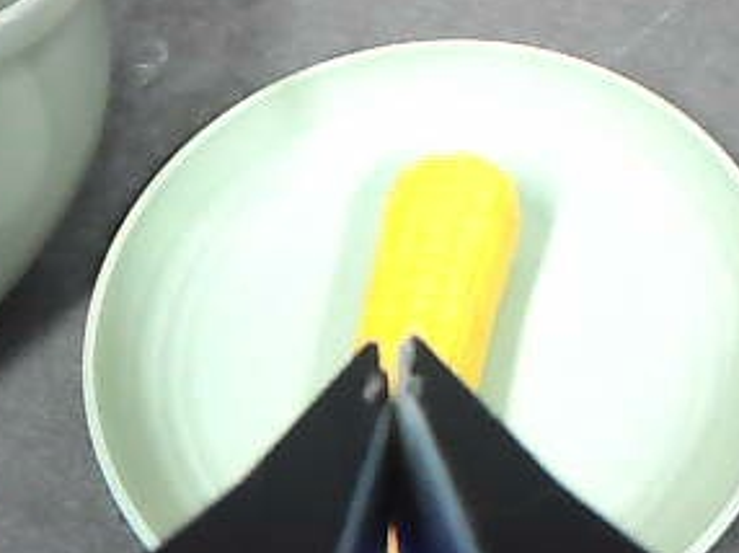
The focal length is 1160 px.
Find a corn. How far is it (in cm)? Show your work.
Pixel: (445, 251)
Edge pixels: (374, 258), (506, 285)
Span in the image = √((506 − 374)² + (285 − 258)²) = 135 px
Actual span ≈ 3.9 cm
Depth = focal length × actual span ÷ span in the image = 1160 × 3.9 ÷ 135 = 33.5 cm
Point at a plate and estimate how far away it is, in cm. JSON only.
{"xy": [647, 337], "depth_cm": 34.1}
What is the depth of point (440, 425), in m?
0.108
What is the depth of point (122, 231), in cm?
35.9
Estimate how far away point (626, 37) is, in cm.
42.2
